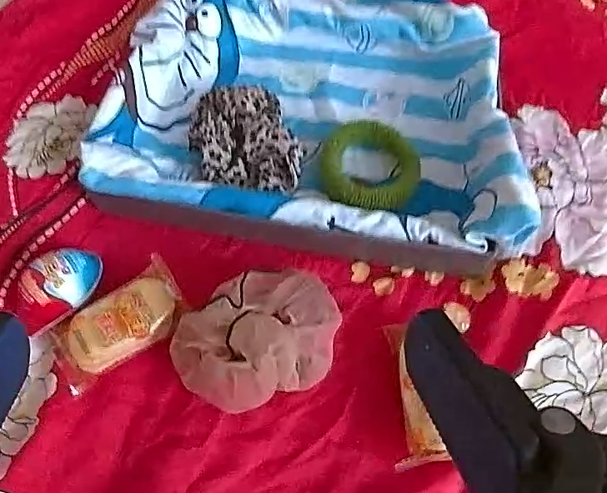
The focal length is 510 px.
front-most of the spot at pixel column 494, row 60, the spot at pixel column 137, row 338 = The spot at pixel column 137, row 338
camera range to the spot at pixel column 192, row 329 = 30.0 cm
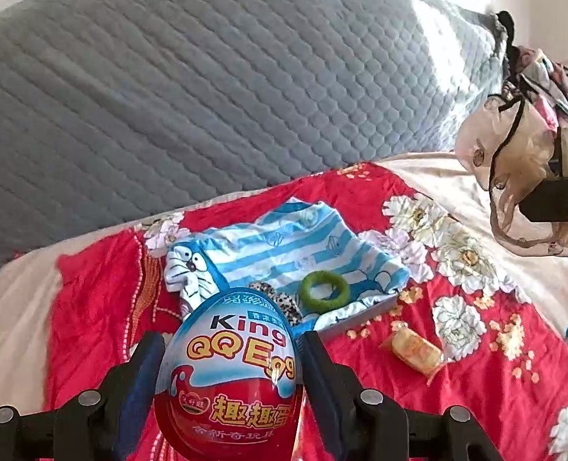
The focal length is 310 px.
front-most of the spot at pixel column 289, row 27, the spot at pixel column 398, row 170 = The spot at pixel column 289, row 27
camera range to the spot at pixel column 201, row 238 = 51.4 cm
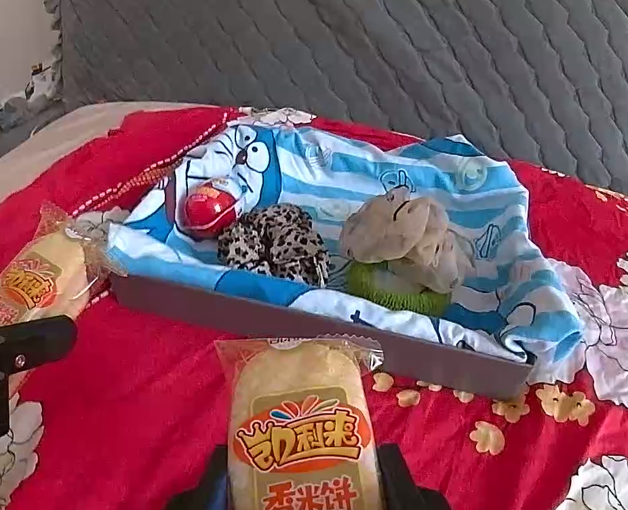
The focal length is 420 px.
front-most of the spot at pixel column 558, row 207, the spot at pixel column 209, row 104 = The spot at pixel column 558, row 207
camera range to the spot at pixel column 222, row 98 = 65.4 cm
